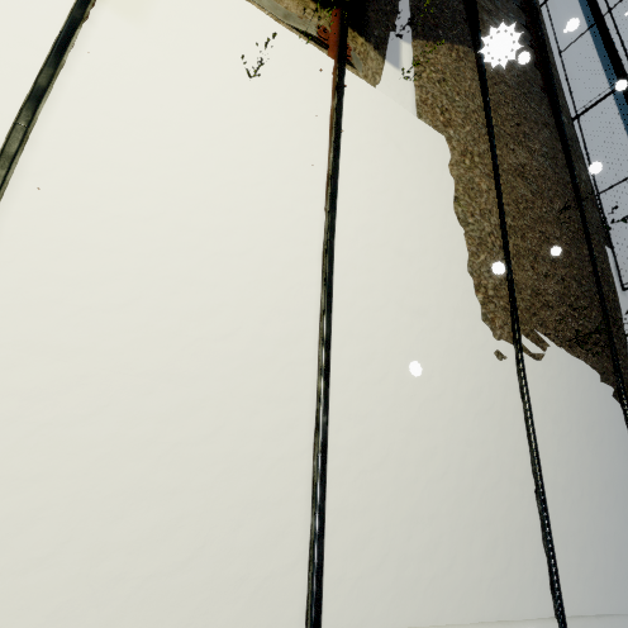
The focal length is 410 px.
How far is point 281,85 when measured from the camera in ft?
12.5

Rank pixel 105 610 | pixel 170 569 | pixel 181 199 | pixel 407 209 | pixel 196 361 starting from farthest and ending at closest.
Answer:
pixel 407 209 > pixel 181 199 > pixel 196 361 > pixel 170 569 > pixel 105 610

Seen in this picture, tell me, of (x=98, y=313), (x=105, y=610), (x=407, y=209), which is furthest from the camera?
(x=407, y=209)

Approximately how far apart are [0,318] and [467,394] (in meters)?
3.45

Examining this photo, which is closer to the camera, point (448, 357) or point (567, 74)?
point (448, 357)

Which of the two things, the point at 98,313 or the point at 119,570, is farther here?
the point at 98,313

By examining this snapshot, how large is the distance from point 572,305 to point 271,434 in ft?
15.2

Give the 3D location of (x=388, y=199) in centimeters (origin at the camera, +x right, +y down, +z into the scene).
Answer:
(73, -112, 406)

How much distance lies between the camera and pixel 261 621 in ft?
6.94

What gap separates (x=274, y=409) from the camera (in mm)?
2609

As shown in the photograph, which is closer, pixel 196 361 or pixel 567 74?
pixel 196 361

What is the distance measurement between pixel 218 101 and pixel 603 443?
529 centimetres

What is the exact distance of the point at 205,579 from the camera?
80.7 inches

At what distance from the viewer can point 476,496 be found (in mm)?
3255

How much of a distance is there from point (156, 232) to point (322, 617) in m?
2.55

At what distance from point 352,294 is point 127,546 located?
89.2 inches

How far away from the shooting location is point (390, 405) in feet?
10.3

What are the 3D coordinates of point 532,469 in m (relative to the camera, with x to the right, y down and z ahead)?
(2.04, 1.46, 3.74)

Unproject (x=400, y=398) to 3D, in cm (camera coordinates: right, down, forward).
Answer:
(69, 68, 321)

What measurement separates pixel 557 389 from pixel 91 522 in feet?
14.9

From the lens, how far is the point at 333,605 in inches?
92.3

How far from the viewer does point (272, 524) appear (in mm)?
2339

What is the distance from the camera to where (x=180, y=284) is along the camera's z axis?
2.58 m
